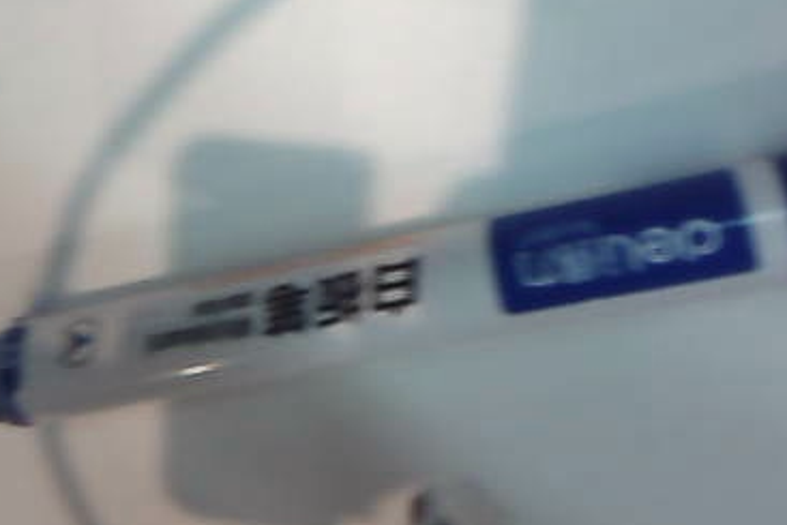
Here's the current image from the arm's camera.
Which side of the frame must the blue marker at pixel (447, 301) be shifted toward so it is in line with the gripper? left
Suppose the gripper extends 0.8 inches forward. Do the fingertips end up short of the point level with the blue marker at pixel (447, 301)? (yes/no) yes
